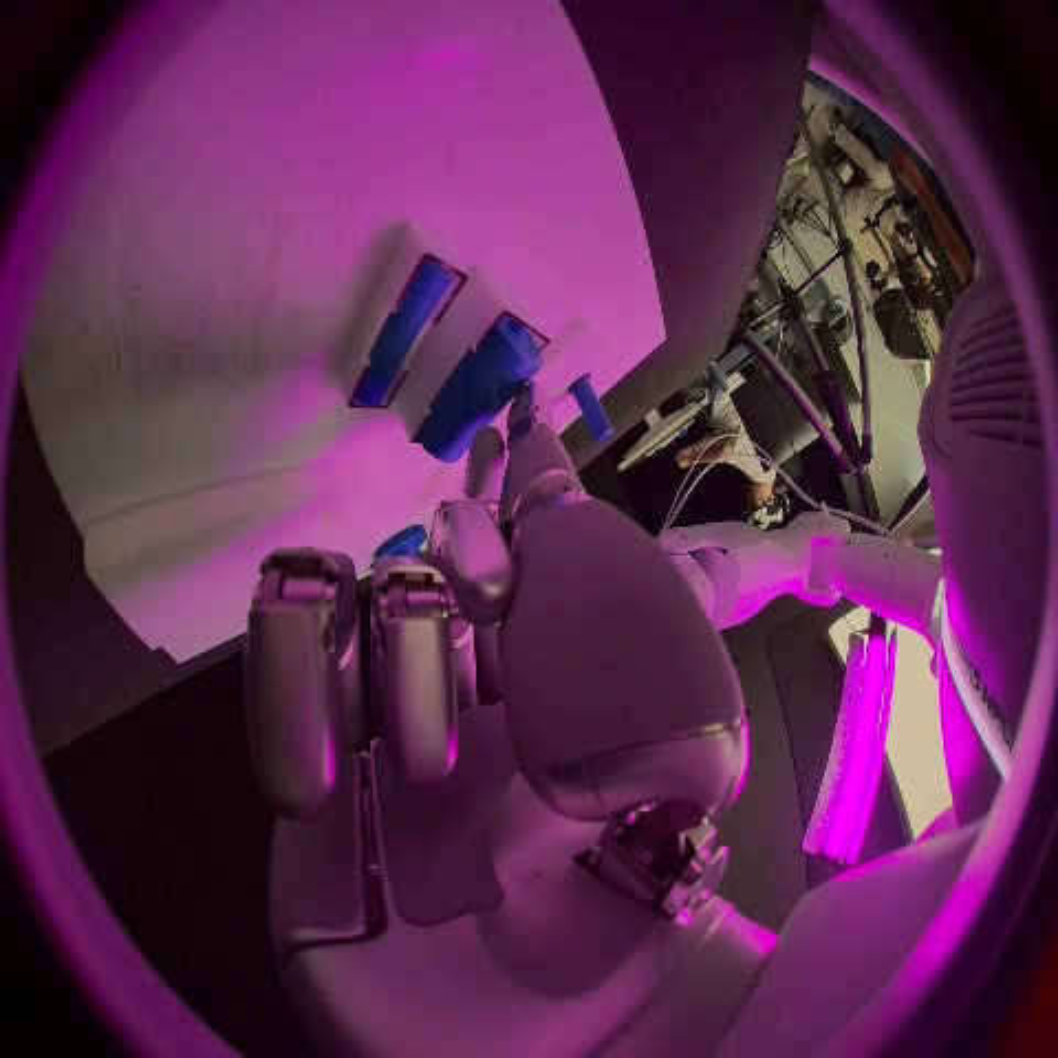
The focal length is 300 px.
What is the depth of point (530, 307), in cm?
12.7
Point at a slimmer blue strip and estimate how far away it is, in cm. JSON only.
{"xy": [404, 325], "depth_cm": 8.2}
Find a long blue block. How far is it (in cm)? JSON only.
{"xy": [474, 391], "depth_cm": 11.3}
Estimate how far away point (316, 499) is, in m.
0.145
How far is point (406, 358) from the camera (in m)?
0.095
